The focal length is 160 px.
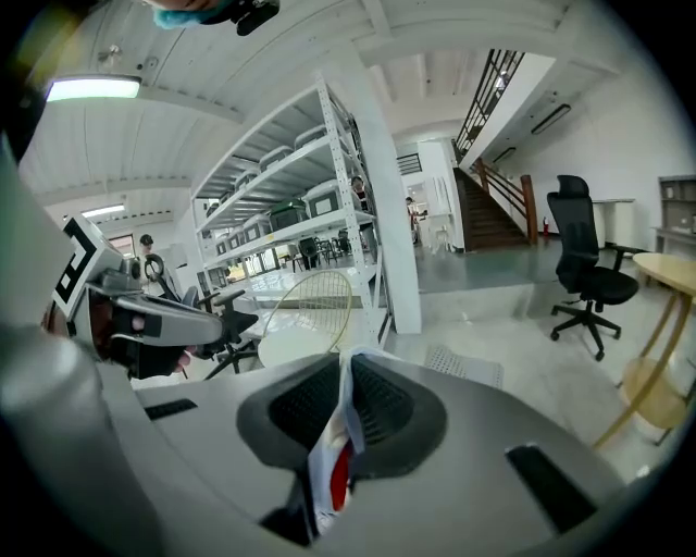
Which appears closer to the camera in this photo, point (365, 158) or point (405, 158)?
point (365, 158)

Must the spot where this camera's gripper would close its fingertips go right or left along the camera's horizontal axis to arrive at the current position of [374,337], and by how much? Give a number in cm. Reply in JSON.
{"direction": "right", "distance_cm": 17.3}

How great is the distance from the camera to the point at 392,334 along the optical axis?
4.648 ft

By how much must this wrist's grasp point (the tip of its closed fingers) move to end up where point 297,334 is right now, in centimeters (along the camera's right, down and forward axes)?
(-25.4, 24.8, 71.1)

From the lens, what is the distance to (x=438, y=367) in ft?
2.96

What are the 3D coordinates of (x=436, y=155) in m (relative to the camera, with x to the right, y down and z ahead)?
(1.893, -2.592, 2.770)

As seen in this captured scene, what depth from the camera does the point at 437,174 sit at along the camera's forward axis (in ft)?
10.03

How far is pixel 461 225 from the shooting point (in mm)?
2571

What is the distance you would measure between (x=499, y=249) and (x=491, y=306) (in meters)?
1.86

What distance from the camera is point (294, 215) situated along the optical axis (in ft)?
3.67

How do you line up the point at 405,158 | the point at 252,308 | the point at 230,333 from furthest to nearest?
the point at 405,158
the point at 252,308
the point at 230,333

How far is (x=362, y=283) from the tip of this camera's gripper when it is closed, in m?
0.78

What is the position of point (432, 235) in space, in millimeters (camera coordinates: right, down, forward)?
(1873, -918, 3344)

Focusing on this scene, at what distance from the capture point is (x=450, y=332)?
121.8 cm

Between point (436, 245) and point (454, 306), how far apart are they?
251.3 centimetres

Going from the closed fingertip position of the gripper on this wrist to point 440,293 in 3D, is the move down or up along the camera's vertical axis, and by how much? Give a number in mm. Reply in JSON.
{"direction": "down", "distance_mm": 89}

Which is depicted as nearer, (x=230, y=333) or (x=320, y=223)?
(x=320, y=223)

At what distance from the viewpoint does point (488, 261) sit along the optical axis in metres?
1.79

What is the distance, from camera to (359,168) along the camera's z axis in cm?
107.5

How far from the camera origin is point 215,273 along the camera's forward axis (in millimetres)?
4354

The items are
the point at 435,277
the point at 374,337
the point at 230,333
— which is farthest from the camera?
the point at 435,277

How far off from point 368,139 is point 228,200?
4.015ft

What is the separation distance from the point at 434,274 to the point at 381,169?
1.34 metres

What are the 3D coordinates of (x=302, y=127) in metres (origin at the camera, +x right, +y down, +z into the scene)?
(-0.359, -1.205, 1.035)

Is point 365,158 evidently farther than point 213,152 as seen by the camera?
No

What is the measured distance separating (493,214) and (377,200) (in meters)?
3.83

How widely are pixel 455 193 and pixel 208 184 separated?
3684 millimetres
